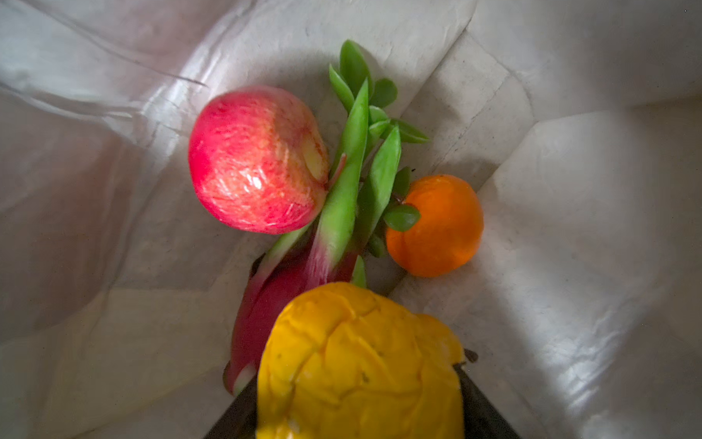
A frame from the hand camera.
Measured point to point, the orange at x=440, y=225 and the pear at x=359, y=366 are 10.4 cm apart.
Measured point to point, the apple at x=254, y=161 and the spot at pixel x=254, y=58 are 5.5 cm apart.
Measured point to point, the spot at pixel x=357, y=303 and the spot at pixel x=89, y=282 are 13.0 cm apart.
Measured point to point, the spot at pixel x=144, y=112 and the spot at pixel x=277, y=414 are 11.9 cm apart.
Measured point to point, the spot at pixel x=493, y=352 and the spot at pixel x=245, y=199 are 15.3 cm apart.
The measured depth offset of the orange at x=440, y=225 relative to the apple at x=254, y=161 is 6.2 cm.
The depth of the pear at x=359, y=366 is 6.2 cm.
